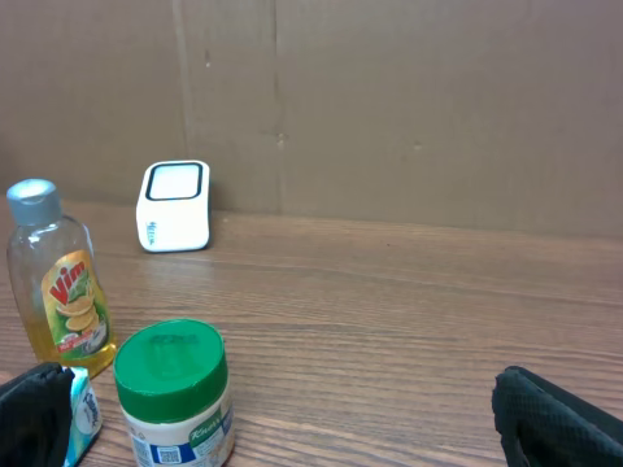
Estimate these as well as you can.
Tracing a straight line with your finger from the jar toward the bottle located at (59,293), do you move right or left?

Left.

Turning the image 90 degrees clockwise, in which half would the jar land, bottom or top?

Top.

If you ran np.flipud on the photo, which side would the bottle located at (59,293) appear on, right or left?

Left.

